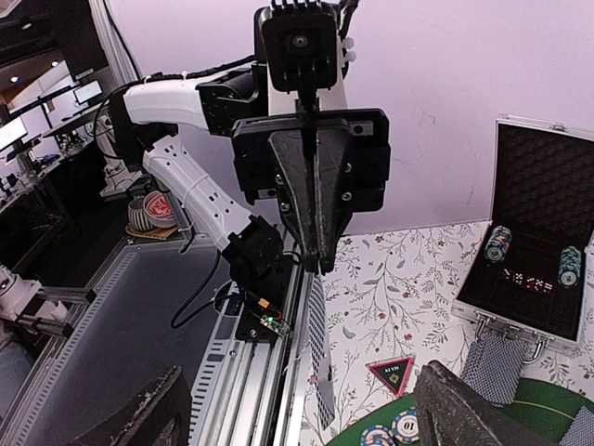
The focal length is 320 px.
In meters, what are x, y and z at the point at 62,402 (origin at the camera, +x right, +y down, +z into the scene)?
(-0.441, 0.339, 0.408)

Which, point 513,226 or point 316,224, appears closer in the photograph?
point 316,224

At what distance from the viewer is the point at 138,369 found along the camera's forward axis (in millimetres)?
460

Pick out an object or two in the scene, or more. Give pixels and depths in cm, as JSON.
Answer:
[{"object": "open chip case", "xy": [543, 241], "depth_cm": 43.8}]

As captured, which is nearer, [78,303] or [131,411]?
[131,411]

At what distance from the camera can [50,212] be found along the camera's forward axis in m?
2.810

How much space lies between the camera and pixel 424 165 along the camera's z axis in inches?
23.62

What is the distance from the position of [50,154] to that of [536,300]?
4.459 meters

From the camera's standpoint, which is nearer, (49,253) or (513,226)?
(513,226)

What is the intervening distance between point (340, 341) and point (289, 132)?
14.16 inches

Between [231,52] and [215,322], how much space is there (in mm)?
487

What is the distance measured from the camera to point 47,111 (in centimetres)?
280.5

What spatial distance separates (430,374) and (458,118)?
57.1cm

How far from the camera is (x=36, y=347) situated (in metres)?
0.540

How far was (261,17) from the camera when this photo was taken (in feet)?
0.408

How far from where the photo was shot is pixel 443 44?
0.454 m

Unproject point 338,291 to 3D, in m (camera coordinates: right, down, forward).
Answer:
(0.067, 0.120, 0.528)

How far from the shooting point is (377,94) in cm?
53.4
